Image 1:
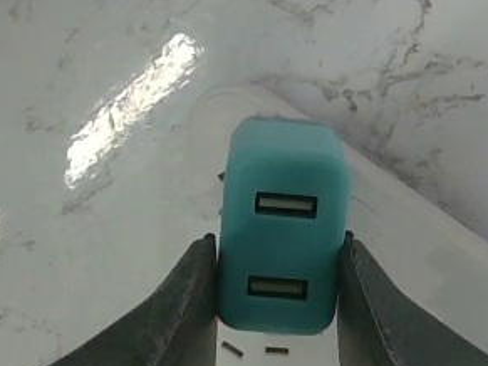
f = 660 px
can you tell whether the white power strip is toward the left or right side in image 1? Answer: right
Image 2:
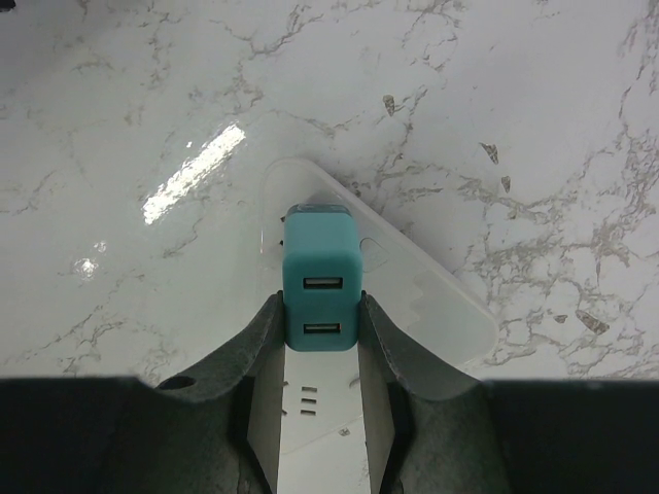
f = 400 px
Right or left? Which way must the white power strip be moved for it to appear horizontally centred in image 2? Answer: left
